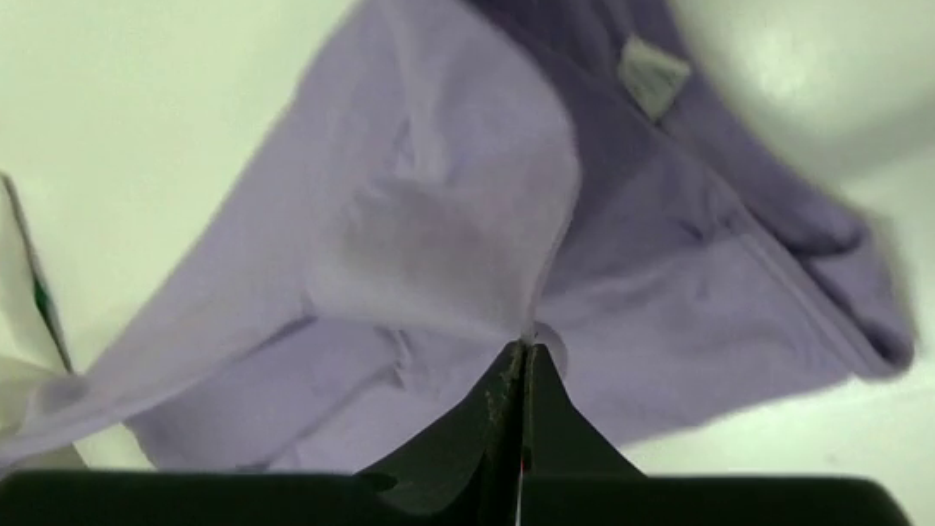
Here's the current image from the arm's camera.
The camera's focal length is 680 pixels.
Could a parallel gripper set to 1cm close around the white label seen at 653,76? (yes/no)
no
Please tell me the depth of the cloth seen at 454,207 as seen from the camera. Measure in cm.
31.5cm
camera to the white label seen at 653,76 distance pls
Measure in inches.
10.0in
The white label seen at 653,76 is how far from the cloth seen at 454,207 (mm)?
112mm
